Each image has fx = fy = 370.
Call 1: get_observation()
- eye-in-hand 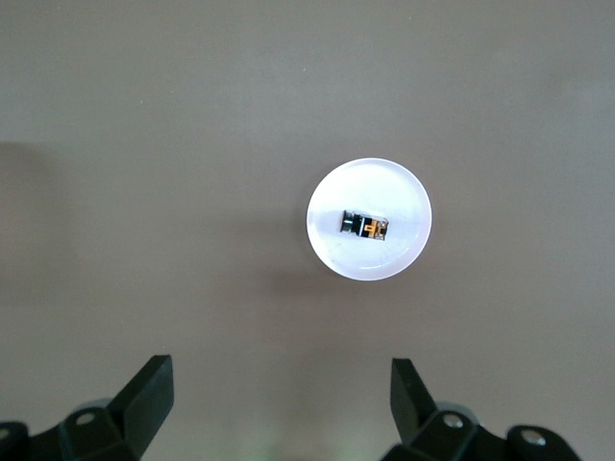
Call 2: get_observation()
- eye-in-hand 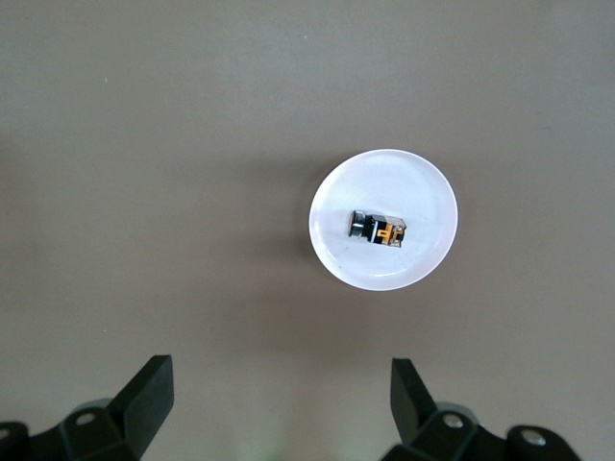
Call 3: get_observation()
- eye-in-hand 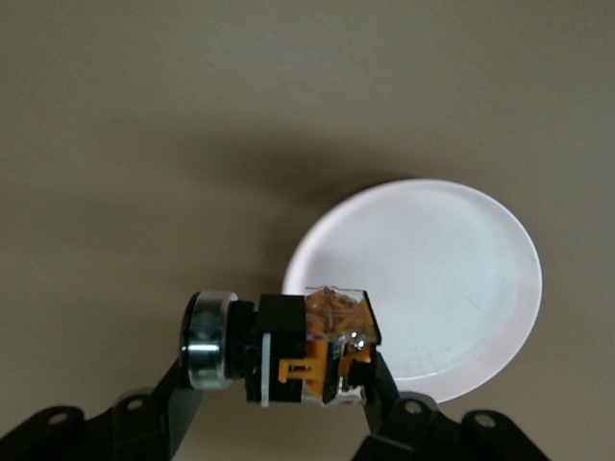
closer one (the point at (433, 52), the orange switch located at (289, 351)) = orange switch located at (289, 351)
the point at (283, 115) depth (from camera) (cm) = 24.4
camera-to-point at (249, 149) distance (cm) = 25.1
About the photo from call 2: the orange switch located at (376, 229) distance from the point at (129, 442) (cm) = 36.8
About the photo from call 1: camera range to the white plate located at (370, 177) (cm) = 55.6
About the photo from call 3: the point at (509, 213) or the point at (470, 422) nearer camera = point at (470, 422)
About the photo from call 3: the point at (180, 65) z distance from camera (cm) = 23.4
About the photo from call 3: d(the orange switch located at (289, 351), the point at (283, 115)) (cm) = 17.1
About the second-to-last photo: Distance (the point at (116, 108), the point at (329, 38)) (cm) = 27.0
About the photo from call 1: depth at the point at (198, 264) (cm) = 58.9
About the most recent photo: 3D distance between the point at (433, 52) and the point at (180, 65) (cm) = 16.0
